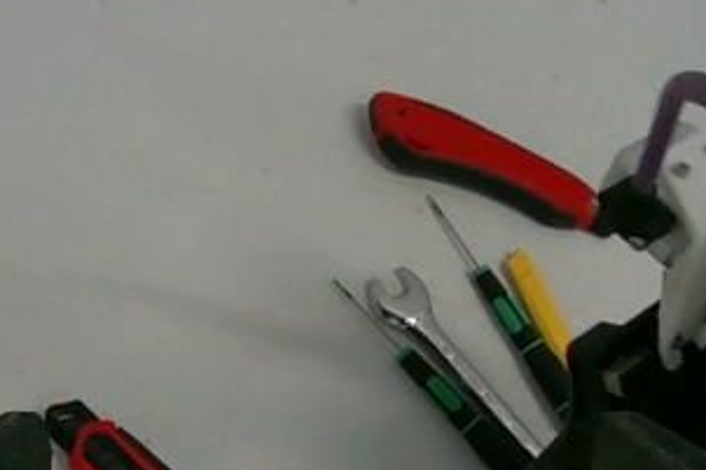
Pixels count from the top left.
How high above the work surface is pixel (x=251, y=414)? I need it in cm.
0 cm
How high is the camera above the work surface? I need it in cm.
40 cm
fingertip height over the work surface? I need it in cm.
26 cm
